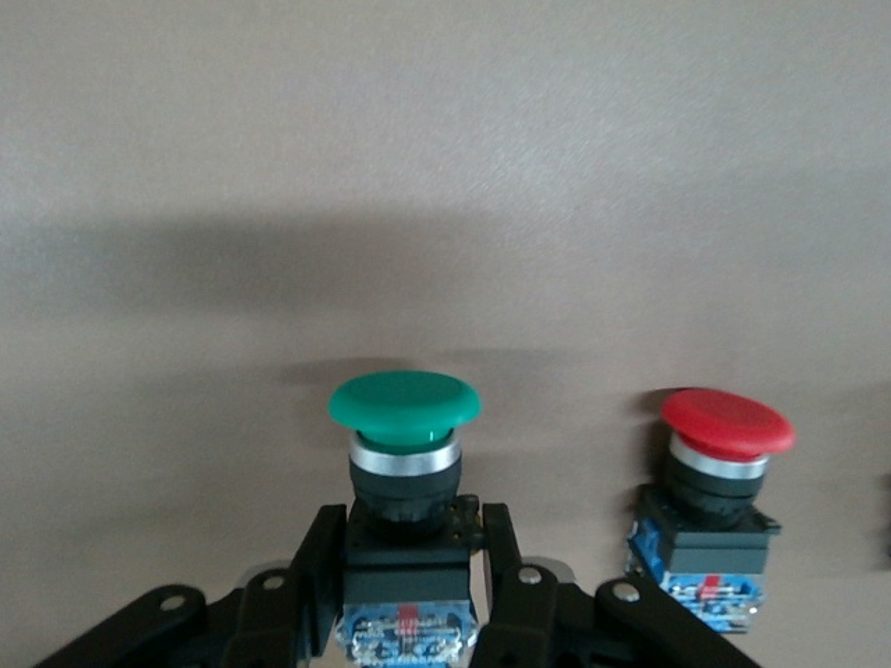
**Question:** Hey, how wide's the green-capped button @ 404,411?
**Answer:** about 3.6 centimeters

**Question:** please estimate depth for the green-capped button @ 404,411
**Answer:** about 12.8 centimeters

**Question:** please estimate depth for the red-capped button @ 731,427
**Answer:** about 16.1 centimeters

